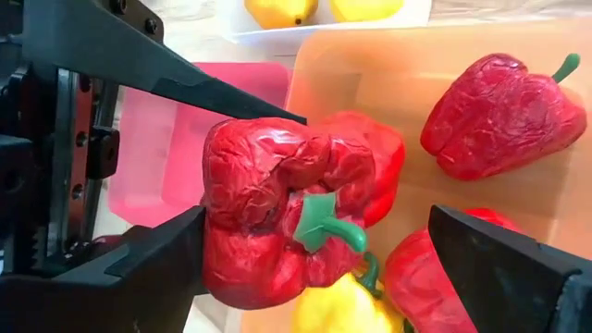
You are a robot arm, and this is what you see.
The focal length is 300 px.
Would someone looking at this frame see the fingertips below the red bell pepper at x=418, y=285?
No.
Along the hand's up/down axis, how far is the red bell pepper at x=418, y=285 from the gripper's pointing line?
Down 5.1 cm.
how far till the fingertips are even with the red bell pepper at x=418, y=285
2.3 cm.
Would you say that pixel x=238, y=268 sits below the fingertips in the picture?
Yes.
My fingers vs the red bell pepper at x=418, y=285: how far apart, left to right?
Right 4.8 cm.
